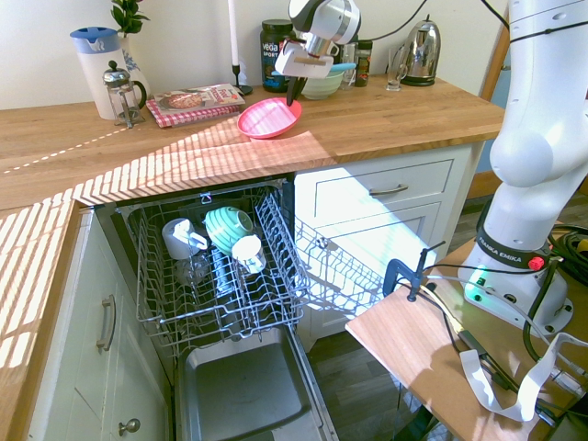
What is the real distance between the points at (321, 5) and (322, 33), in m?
0.077
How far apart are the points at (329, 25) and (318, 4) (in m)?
0.067
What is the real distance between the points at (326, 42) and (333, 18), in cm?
13.2
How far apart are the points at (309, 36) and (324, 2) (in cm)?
17.6
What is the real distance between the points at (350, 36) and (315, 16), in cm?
10.9
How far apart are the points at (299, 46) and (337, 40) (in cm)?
12.2
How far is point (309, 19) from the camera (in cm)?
82.5
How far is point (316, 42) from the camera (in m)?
0.962
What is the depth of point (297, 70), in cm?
100.7
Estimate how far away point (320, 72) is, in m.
1.074
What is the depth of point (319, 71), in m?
1.068
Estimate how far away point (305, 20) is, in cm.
82.5
